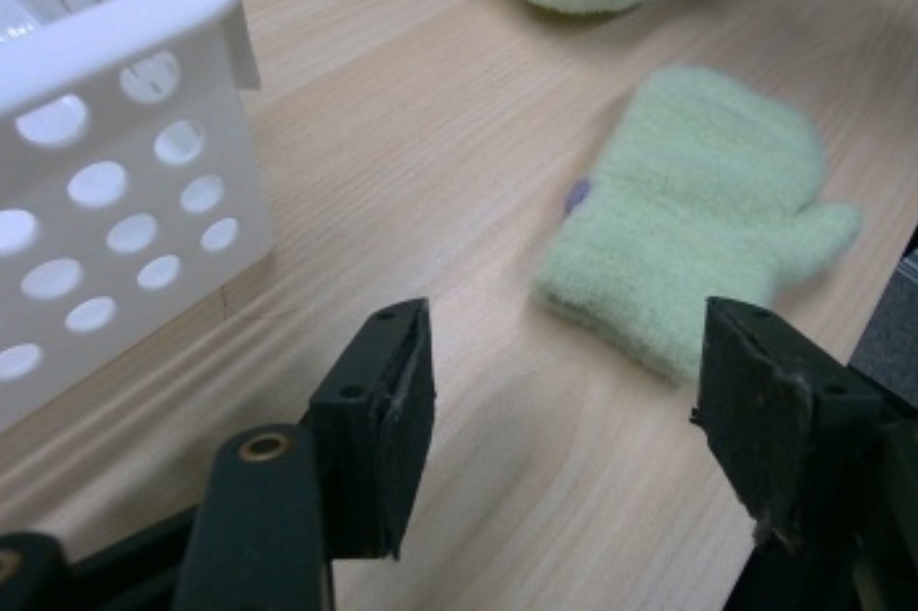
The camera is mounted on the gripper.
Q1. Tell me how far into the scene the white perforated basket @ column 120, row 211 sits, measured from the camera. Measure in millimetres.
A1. Approx. 103 mm

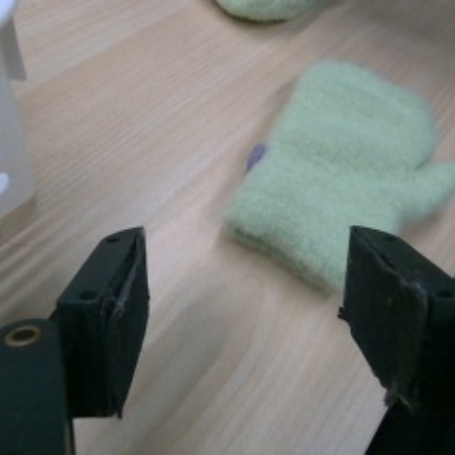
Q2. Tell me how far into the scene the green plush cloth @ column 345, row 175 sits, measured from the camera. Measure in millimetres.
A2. Approx. 172 mm

